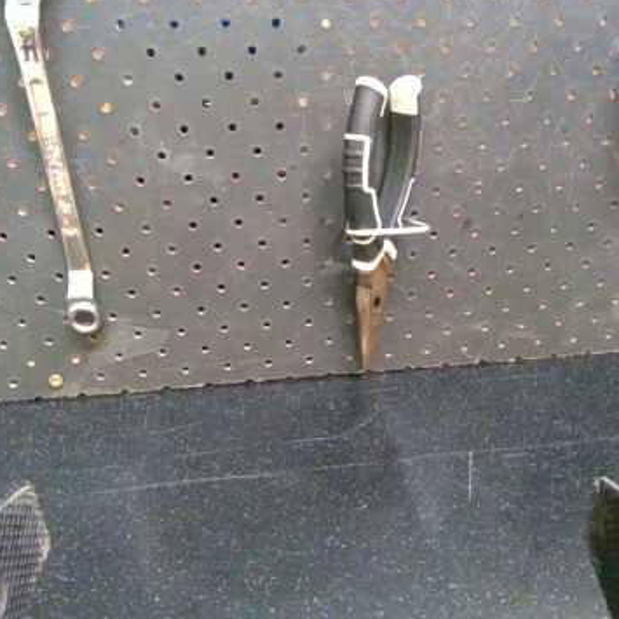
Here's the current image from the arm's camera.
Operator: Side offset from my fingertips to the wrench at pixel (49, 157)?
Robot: 0.144 meters left.
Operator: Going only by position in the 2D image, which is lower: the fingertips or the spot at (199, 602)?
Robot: The spot at (199, 602).
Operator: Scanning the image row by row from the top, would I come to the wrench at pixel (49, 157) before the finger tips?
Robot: Yes.
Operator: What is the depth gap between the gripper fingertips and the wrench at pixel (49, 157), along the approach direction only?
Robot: 0.213 meters.
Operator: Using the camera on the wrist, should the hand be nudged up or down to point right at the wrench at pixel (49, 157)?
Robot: Up.
